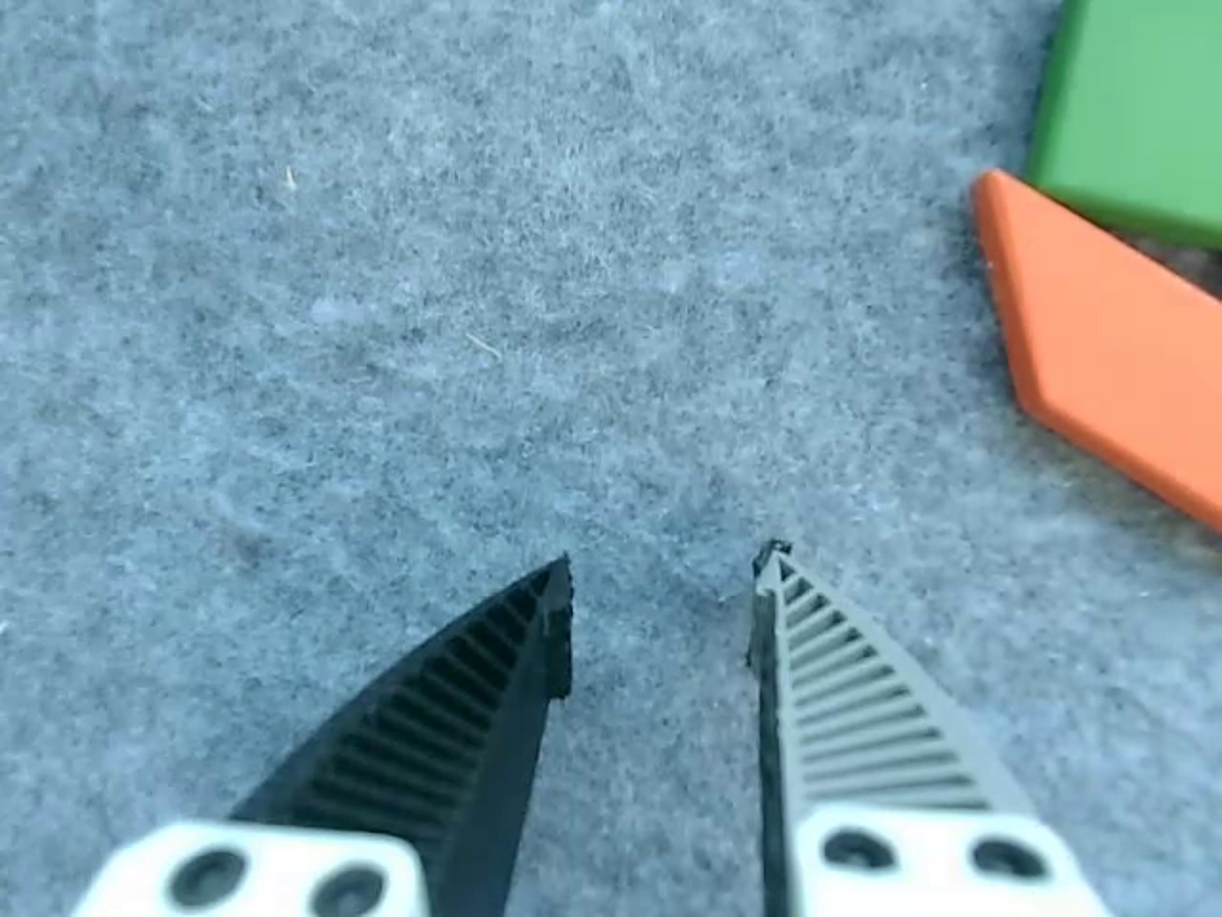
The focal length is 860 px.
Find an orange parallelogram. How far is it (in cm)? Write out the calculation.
Location: (1114, 342)
Edges: (1054, 428), (1157, 262)
Apparent span = √((1157 - 1054)² + (428 - 262)²) = 195 px
Actual span ≈ 2.6 cm
Distance from the camera = focal length · actual span / apparent span = 860 · 2.6 / 195 = 11.5 cm
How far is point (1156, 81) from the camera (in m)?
0.118
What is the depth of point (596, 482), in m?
0.131
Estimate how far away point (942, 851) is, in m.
0.073
